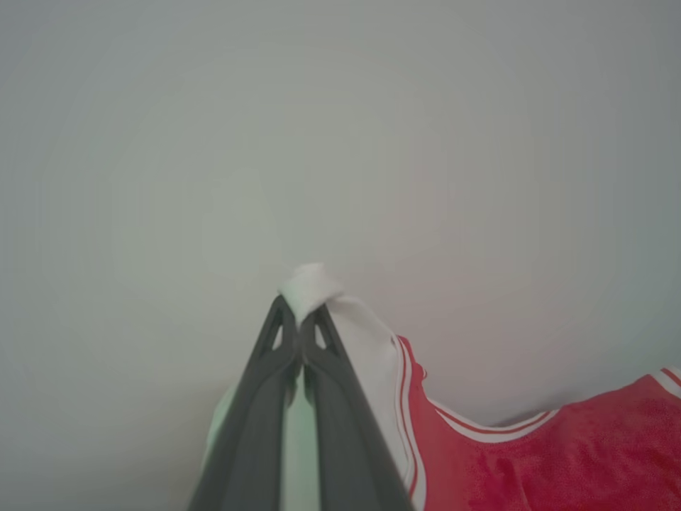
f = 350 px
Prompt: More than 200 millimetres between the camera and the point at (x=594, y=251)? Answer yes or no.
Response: yes

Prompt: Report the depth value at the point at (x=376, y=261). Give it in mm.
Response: approximately 302 millimetres

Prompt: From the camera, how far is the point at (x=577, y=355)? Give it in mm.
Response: approximately 352 millimetres

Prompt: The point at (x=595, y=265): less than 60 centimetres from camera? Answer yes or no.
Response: yes

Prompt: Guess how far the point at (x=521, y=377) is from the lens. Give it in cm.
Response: approximately 34.9 centimetres

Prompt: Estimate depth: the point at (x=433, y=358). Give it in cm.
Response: approximately 33.6 centimetres

